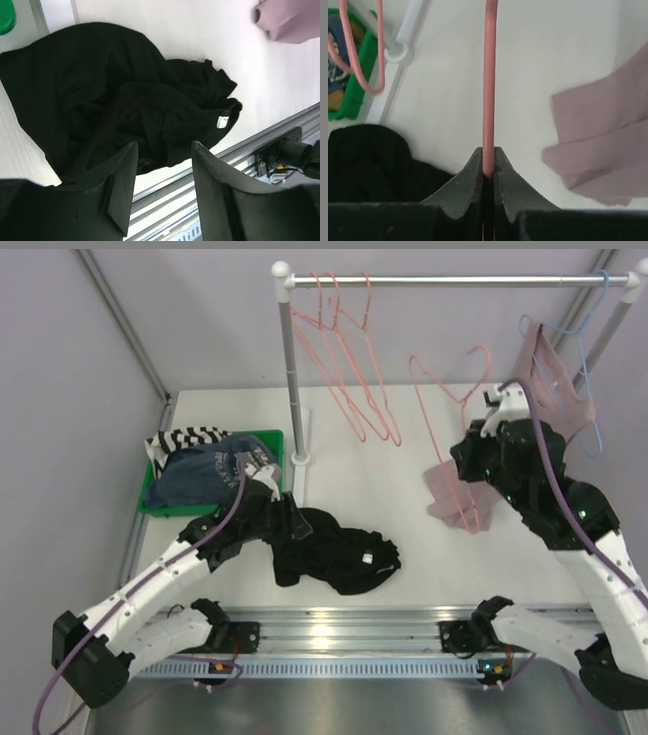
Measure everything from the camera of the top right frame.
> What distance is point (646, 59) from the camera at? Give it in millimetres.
399 mm
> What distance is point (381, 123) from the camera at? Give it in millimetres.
553 mm
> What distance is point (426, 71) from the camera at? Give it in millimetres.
581 mm
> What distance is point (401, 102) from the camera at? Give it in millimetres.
569 mm
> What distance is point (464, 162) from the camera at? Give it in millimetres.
509 mm
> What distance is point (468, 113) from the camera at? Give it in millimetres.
535 mm
